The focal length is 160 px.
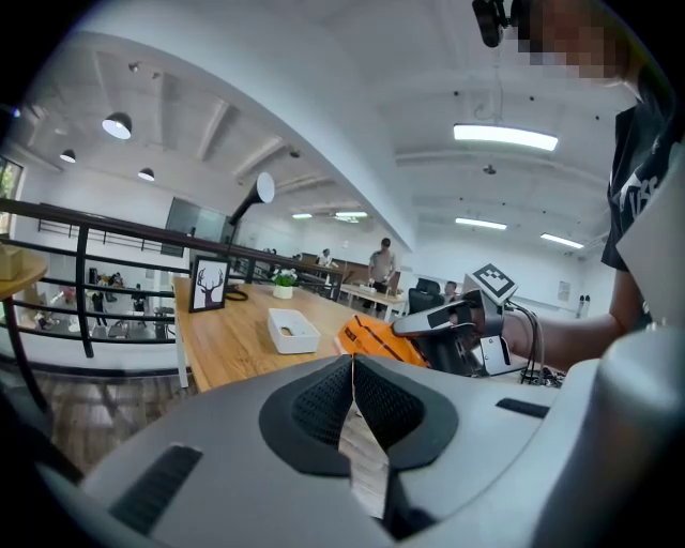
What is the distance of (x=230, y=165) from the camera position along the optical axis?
3772mm

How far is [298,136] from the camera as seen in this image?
4.080ft

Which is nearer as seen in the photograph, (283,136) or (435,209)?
(283,136)

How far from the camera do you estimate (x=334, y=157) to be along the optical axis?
1655mm

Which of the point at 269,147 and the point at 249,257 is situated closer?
the point at 249,257

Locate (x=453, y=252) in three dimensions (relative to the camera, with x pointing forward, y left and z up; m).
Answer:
(4.476, -3.228, 0.702)

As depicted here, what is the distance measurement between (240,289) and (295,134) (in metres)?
1.47

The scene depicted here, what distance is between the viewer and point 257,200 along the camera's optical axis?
0.71m

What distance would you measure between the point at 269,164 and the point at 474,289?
5333 mm

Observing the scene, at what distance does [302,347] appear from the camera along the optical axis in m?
0.45

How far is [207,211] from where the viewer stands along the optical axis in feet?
13.85

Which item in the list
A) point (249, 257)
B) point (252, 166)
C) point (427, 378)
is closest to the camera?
point (427, 378)

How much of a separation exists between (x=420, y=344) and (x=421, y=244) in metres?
5.39

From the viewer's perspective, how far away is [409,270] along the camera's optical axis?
16.789 feet

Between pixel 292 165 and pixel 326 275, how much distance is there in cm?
358.3

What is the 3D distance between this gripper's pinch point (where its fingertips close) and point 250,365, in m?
0.36

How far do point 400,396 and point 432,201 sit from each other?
16.073ft

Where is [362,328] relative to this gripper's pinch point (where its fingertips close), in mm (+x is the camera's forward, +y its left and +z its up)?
(139, -14, -31)

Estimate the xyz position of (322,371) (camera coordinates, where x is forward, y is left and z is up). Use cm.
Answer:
(8.1, 1.4, -5.3)

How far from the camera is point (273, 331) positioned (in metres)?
0.47

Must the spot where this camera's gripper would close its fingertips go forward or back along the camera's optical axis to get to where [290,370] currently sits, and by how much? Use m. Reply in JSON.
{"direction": "back", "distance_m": 0.030}

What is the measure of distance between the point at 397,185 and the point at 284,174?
336.5cm

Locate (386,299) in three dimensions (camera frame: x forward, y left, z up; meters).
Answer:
(2.501, -0.607, -0.384)

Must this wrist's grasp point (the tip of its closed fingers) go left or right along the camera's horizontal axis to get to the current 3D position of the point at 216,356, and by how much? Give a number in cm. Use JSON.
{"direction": "left", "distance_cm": 32.7}

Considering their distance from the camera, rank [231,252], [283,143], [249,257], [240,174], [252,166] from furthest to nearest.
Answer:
[240,174], [252,166], [283,143], [249,257], [231,252]

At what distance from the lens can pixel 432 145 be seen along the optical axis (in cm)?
226.0

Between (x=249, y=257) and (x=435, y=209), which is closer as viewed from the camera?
(x=249, y=257)
